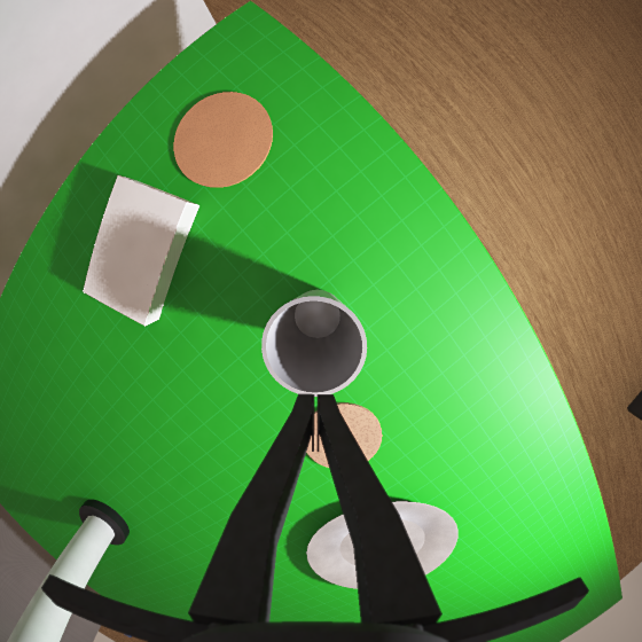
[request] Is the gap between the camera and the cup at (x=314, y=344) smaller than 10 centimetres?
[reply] no
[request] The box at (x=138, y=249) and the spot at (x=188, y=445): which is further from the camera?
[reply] the spot at (x=188, y=445)
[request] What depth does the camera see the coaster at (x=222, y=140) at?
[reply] 26.9 centimetres
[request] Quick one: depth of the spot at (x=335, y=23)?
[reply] 84.8 centimetres
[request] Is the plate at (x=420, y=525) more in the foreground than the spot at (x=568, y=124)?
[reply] yes
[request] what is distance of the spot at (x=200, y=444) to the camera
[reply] 34.9 centimetres
